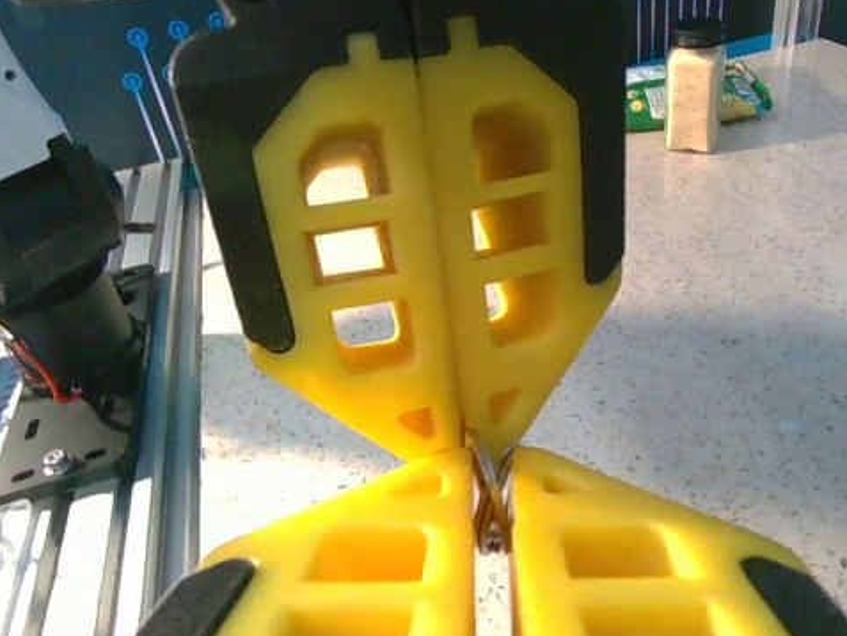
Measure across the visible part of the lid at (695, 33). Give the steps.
Actual span ≈ 4.1 cm
Endpoints: (672, 33), (725, 33)
Apparent span = 725 - 672 = 53 px
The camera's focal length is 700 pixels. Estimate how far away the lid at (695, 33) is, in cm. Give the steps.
Depth = focal length · actual span / apparent span = 700 · 4.1 / 53 = 54.2 cm
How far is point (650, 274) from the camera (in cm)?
45.9
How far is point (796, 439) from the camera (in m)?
0.334
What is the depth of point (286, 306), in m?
0.084
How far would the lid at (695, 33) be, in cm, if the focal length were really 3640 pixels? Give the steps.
Depth = focal length · actual span / apparent span = 3640 · 4.1 / 53 = 281.6 cm
